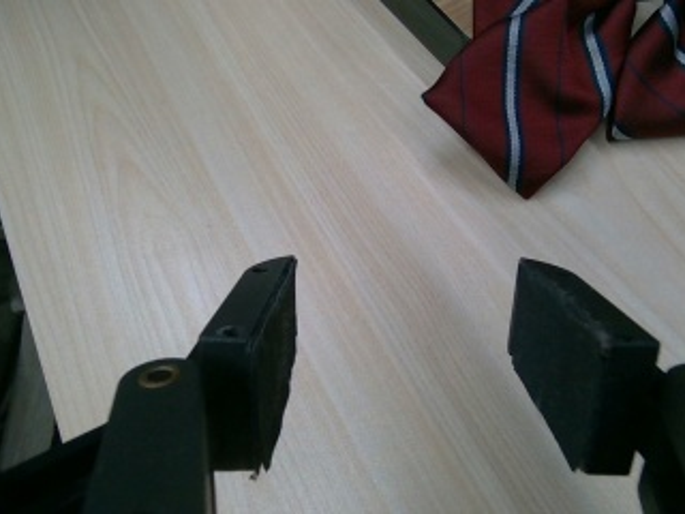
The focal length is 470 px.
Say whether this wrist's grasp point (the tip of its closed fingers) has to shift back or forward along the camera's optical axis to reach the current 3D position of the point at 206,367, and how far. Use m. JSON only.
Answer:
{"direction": "back", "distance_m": 0.039}

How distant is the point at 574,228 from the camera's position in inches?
7.20

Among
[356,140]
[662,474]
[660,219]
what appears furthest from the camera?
[356,140]

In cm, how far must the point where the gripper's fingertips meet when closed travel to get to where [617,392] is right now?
5.3

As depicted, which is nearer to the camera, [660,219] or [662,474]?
[662,474]

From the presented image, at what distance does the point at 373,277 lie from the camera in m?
0.193

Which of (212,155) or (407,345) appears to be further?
(212,155)

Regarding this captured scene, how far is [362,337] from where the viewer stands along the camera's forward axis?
0.185 meters

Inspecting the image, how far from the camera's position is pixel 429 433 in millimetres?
168

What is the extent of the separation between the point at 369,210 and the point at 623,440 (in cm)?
14.4

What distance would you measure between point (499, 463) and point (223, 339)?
0.130 meters

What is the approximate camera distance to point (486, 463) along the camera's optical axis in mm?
161

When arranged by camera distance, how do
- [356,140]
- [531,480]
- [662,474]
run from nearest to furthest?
[662,474]
[531,480]
[356,140]

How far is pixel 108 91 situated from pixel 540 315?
25.9cm

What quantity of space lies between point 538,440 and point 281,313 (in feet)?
0.391

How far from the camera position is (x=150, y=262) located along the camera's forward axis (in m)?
0.216

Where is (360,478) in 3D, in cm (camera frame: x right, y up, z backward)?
(0.7, -8.0, -16.8)

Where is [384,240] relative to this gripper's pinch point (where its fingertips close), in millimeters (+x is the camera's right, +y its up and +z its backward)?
(5, 15, -85)

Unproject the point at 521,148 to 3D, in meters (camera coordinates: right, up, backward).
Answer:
(0.070, 0.043, -0.181)

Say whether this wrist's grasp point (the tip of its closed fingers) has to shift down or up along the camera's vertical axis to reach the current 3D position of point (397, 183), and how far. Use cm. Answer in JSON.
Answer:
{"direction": "up", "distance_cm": 4.1}

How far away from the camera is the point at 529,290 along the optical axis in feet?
0.308

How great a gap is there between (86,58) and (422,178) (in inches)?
8.25

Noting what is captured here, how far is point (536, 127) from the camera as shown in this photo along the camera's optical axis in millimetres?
180

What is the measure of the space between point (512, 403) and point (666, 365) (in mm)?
56

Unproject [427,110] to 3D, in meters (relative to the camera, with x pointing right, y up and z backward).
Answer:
(0.039, 0.068, -0.214)

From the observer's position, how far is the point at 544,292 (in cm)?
8.8

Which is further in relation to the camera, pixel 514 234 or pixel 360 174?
pixel 360 174
